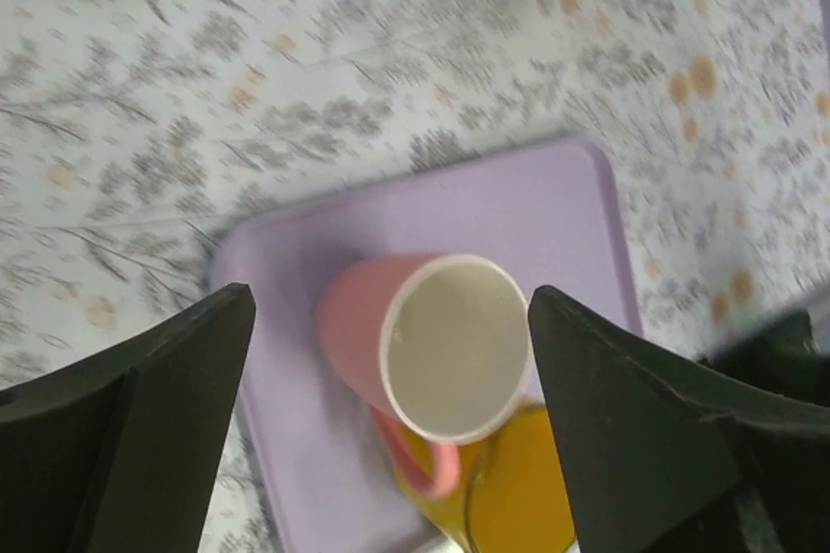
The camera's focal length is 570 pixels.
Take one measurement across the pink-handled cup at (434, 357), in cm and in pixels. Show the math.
Real size ≈ 8.5 cm
Endpoints: (367, 401), (525, 300)
Size in pixels = sqrt((525 - 367)^2 + (401 - 300)^2) = 188 px
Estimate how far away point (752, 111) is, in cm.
55.2
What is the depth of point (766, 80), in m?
0.567
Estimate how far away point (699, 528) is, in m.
0.067
